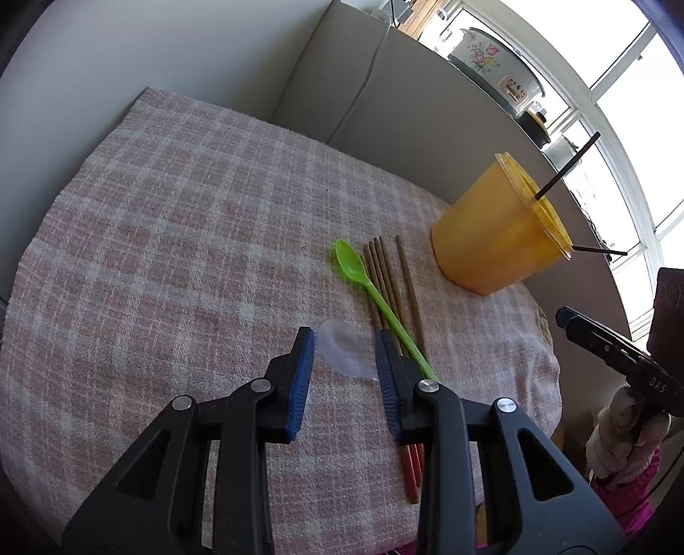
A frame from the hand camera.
The point at 288,273 sits 193 mm from the camera.
Seen from the camera, the point at 205,98 lies at a depth of 292 mm.
Of the point at 432,382 and the point at 275,317, the camera is farther from the point at 275,317.
From the point at 373,495 to the point at 275,317 it is 147 mm.
Seen from the camera, the point at 373,495 lies at a depth of 133 mm.
